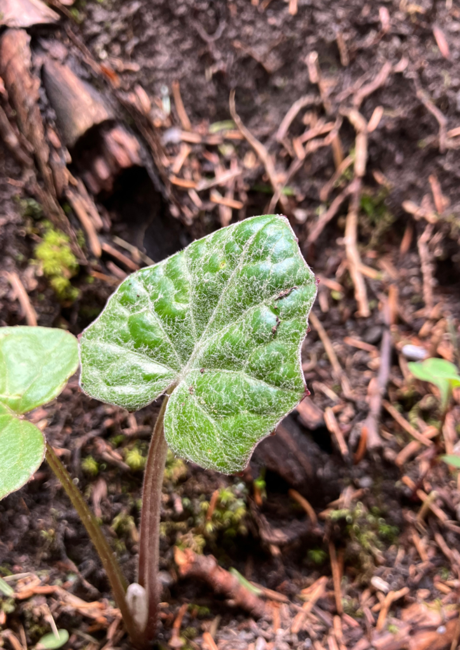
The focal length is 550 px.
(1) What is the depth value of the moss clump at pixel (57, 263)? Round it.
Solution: 12 cm.
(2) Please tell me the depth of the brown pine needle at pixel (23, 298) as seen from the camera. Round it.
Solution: 12 cm.
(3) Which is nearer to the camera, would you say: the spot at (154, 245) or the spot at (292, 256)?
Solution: The spot at (292, 256).
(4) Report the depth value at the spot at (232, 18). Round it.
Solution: 16 cm.
